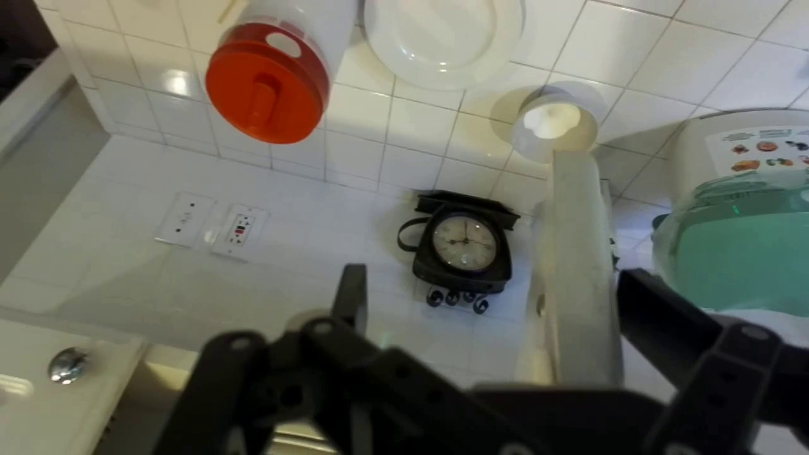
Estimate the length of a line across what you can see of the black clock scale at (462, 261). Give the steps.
Real size ≈ 21.7 cm
Edge pixels: (397, 241), (510, 260)
Apparent size = sqrt((510 - 397)^2 + (260 - 241)^2) = 115 px
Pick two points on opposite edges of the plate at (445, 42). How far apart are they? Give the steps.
Real size ≈ 20.5 cm
Edge pixels: (370, 45), (516, 45)
Apparent size = 516 - 370 = 146 px
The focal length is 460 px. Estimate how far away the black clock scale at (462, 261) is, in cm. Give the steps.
Distance from the camera = focal length * real size / apparent size = 460 * 21.7 / 115 = 86.8 cm
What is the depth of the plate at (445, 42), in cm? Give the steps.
Distance from the camera = focal length * real size / apparent size = 460 * 20.5 / 146 = 64.6 cm
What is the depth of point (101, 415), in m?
0.39
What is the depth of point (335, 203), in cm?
96.6
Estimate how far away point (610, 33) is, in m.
0.61
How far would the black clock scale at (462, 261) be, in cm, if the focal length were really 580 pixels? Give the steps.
Distance from the camera = focal length * real size / apparent size = 580 * 21.7 / 115 = 109.4 cm
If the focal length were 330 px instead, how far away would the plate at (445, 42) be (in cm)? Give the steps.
Distance from the camera = focal length * real size / apparent size = 330 * 20.5 / 146 = 46.3 cm
